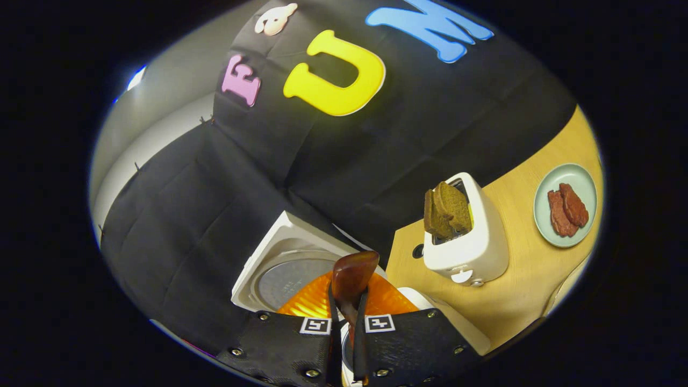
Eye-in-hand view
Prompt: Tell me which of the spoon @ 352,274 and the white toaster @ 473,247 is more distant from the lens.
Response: the white toaster

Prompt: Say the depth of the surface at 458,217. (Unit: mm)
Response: approx. 221mm

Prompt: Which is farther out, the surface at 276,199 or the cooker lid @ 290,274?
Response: the surface at 276,199

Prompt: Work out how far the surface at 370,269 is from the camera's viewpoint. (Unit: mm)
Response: approx. 87mm

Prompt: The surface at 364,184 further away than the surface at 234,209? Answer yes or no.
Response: no

